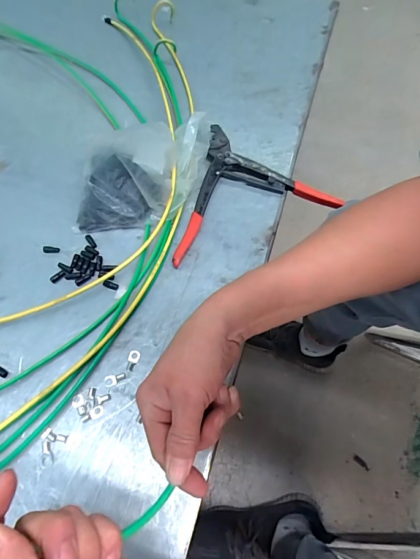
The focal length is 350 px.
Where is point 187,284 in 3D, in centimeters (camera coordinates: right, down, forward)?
(-3.1, 0.7, 47.9)

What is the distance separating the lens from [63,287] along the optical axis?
467mm

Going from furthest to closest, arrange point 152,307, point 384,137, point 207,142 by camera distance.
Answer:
point 384,137
point 207,142
point 152,307

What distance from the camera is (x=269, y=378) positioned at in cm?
82.4

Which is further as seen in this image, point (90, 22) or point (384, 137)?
point (384, 137)

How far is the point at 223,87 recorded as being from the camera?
2.210ft

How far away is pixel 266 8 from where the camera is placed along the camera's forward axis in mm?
790

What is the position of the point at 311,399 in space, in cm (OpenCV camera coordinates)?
(23.9, 28.2, 82.2)

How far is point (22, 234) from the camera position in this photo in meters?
0.503

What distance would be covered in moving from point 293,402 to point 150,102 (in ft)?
2.289

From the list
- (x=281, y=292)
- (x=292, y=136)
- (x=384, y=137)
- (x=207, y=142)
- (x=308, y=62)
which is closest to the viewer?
(x=281, y=292)

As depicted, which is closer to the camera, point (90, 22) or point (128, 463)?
point (128, 463)

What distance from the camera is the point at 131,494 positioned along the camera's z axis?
37.0 centimetres

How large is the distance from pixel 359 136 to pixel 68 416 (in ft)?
4.244

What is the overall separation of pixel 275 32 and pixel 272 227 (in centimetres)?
50.0

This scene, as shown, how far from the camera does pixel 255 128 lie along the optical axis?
0.617 metres

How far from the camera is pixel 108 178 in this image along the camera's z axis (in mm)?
473

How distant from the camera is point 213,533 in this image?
25.78 inches

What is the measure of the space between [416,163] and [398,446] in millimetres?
920

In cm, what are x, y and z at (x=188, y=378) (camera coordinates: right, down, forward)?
(-1.7, 7.8, 27.5)

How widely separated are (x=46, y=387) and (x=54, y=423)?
0.136ft

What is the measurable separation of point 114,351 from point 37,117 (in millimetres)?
451

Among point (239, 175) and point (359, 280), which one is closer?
point (359, 280)
